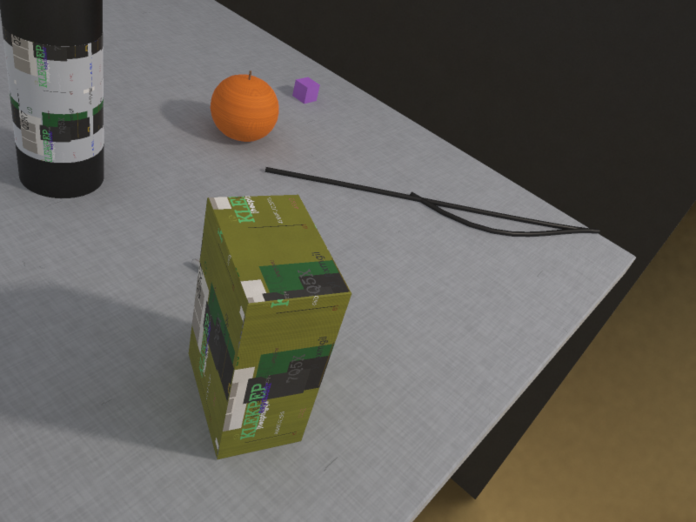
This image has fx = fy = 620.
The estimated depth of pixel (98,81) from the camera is 54.0 cm.
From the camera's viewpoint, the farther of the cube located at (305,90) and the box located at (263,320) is the cube.
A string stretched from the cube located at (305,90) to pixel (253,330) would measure 56.5 cm.
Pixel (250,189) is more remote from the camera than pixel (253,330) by 32.6 cm.
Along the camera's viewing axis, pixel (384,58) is 122.3 cm out.
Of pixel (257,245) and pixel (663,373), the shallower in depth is pixel (257,245).
